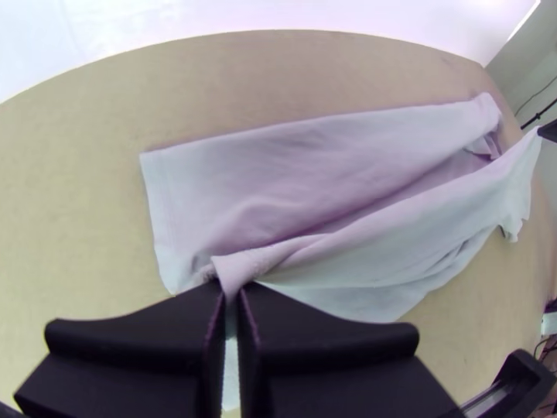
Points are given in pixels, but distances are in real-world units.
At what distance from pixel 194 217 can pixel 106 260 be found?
81 mm

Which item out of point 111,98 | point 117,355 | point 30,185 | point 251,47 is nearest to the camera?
point 117,355

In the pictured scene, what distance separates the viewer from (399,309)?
0.23 metres

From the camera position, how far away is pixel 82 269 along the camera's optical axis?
169mm

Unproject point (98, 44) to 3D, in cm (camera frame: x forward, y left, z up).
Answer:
(22.0, 20.4, 20.3)

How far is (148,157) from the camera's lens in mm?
211

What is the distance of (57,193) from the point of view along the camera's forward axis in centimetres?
17.8

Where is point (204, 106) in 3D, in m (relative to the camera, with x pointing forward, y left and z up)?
(0.241, 0.069, 0.101)

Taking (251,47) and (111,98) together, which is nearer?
(111,98)

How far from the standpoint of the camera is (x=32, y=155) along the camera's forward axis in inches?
7.01

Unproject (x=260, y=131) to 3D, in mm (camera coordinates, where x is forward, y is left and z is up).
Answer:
(246, 16, 73)

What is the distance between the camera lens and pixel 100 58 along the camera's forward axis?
0.23m

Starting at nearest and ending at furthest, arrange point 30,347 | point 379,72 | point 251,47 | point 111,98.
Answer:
point 30,347
point 111,98
point 251,47
point 379,72

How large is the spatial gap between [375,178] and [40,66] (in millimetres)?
410

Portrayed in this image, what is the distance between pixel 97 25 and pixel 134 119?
0.15 metres

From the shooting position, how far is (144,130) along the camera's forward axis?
218mm

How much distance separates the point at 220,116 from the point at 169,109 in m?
0.05

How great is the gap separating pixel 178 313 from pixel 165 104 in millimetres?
232

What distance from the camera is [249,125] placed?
24.6 centimetres

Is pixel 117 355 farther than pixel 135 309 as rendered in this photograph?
No

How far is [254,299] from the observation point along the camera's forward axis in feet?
0.25

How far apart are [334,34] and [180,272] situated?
15.31 inches

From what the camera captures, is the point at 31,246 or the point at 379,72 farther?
the point at 379,72
